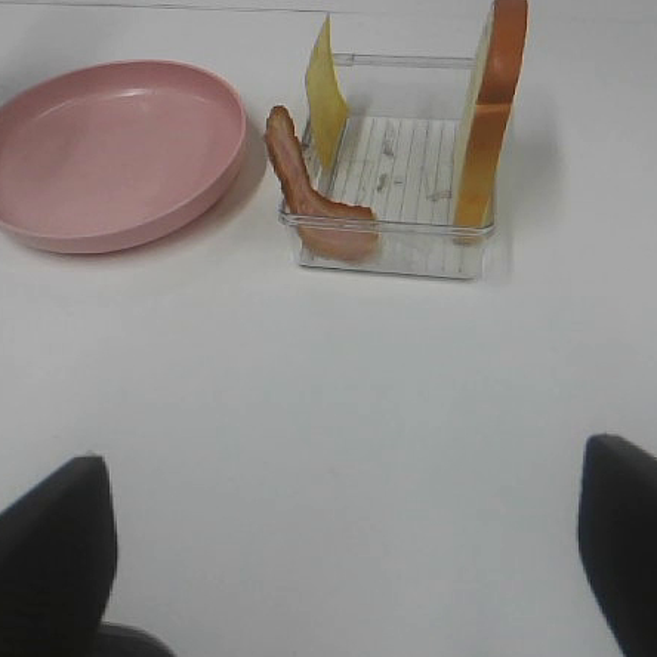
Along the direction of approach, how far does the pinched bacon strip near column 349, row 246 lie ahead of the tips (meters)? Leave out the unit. 0.347
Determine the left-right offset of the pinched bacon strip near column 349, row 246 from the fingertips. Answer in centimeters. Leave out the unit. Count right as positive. 1.7
